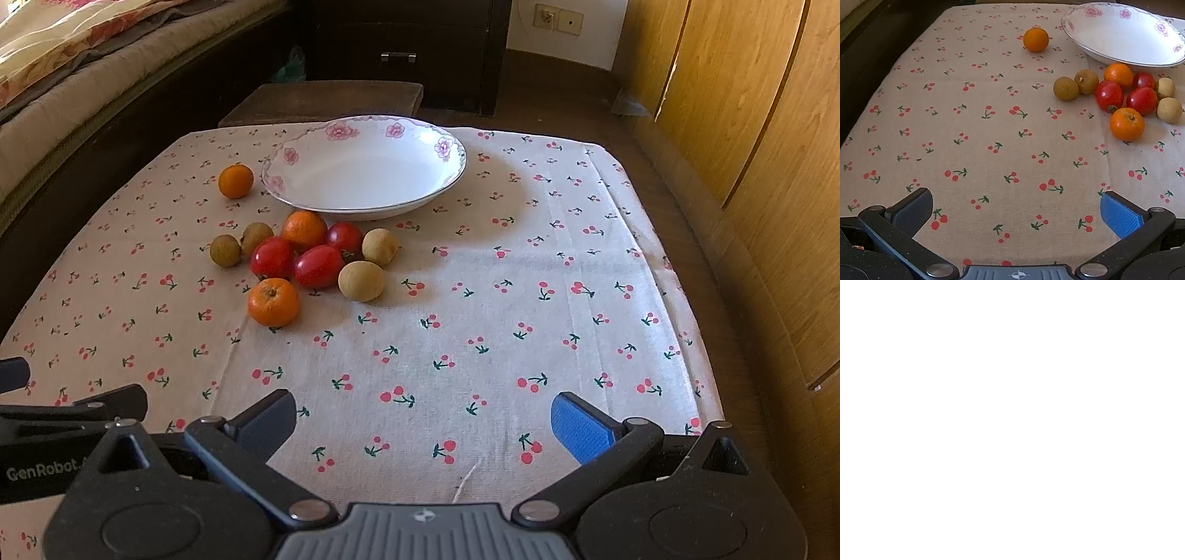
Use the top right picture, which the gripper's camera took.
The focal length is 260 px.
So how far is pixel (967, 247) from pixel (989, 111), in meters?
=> Approx. 0.138 meters.
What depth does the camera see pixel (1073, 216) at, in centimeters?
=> Approx. 19.2 centimeters.
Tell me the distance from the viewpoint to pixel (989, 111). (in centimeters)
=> Approx. 26.2 centimeters.
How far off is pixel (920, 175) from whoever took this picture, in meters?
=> Approx. 0.217 meters.
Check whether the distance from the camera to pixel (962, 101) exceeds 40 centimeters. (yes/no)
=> No.
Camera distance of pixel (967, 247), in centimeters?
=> Approx. 17.8 centimeters.
